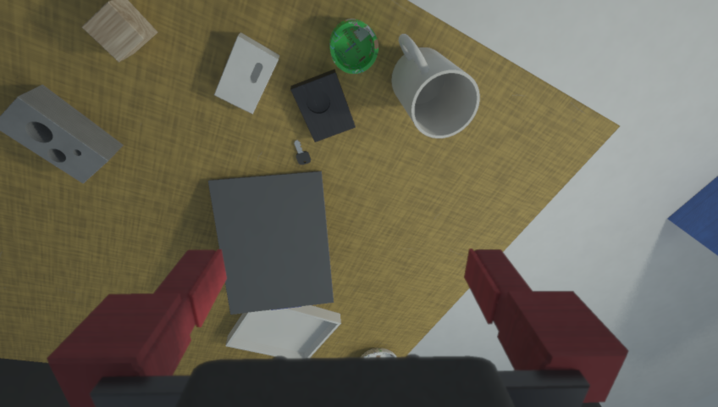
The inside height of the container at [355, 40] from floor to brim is 2.0 cm.
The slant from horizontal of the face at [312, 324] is 0°.
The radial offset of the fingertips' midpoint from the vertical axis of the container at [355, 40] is 4.7 cm.
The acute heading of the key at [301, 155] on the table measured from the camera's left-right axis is 76°.
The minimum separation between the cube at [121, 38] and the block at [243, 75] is 7.8 cm.
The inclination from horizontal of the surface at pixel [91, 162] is 0°.
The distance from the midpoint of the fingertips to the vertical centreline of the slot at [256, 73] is 7.8 cm.
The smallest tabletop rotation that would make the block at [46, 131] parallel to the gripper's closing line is 53°.
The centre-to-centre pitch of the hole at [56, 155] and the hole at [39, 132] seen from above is 3.1 cm.
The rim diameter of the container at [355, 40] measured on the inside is 4.8 cm.
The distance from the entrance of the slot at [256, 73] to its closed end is 0.8 cm.
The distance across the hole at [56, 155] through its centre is 1.9 cm.
